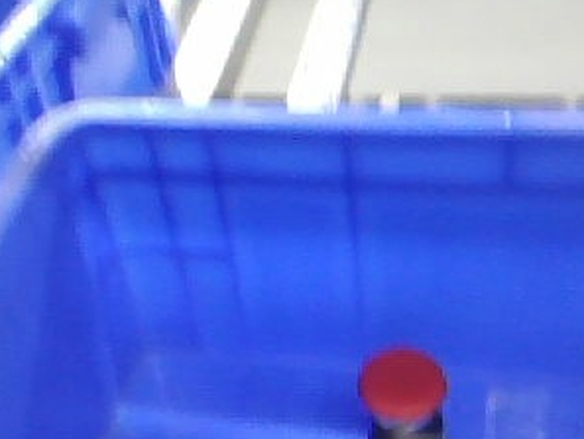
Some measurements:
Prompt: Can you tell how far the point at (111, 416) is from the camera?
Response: 51.2 centimeters

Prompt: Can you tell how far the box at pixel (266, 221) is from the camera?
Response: 47.0 centimeters

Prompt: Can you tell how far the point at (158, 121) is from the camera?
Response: 44.5 centimeters

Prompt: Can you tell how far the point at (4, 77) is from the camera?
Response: 50.7 centimeters

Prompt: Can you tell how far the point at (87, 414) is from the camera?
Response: 48.6 centimeters

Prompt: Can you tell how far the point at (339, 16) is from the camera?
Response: 84.9 centimeters

